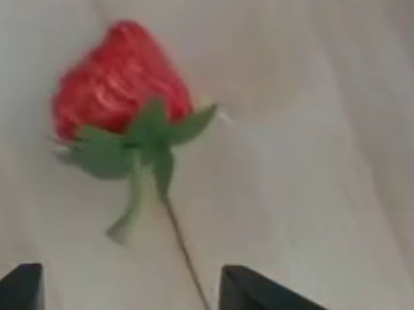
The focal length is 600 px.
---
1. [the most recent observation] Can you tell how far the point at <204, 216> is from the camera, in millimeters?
161 millimeters
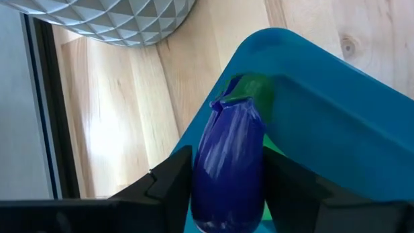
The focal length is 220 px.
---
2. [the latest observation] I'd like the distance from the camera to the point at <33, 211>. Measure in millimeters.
35 millimeters
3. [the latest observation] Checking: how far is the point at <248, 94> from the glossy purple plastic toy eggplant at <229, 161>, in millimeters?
28 millimeters
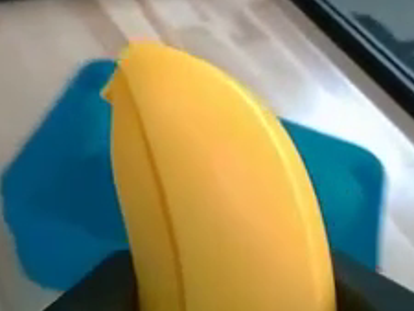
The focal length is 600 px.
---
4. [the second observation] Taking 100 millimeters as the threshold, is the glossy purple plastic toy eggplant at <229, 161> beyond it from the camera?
nope
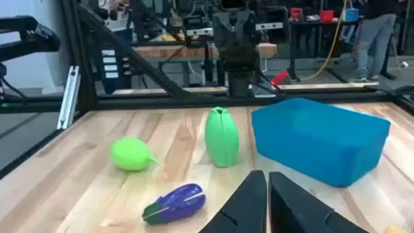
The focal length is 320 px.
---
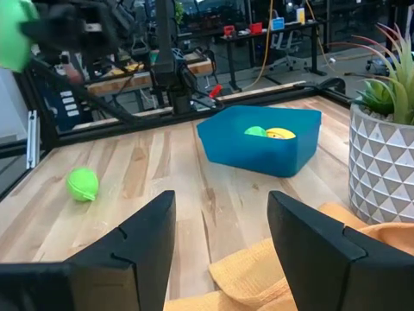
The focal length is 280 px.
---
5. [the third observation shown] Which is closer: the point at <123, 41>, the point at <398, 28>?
the point at <123, 41>
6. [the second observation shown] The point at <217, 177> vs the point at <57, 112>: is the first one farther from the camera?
nope
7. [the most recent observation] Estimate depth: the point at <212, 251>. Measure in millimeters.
316 millimeters
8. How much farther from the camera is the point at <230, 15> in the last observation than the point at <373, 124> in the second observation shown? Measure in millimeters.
3886 millimeters
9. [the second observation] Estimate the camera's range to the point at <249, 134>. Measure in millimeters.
82 millimeters
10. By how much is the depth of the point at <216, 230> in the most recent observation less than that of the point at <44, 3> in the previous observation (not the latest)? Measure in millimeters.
3456 millimeters
